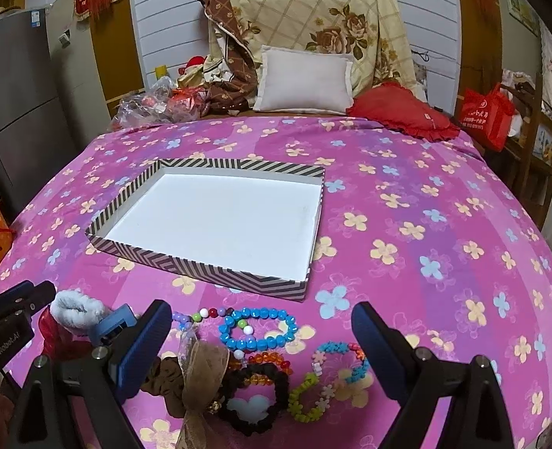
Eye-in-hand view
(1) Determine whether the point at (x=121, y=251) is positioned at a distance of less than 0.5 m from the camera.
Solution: yes
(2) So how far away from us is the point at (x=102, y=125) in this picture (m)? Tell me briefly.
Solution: Approximately 1.223 m.
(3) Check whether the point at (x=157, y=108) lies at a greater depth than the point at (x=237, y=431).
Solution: yes
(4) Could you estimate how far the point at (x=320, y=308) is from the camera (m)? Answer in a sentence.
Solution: The depth is 0.229 m.
